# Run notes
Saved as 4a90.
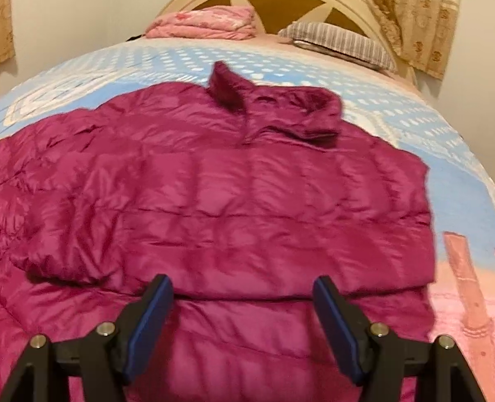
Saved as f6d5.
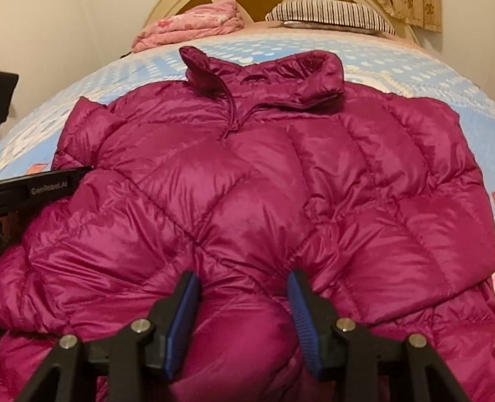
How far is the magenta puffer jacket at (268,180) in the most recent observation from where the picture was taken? ~14.3 cm.
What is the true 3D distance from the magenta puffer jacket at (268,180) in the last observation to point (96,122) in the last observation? ~19.8 cm.
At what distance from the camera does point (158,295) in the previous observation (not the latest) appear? ~9.2 cm.
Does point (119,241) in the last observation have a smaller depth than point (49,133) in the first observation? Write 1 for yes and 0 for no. 1
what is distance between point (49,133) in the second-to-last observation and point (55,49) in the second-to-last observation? ~178.6 cm.
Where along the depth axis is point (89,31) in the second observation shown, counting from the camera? ~145.5 cm.
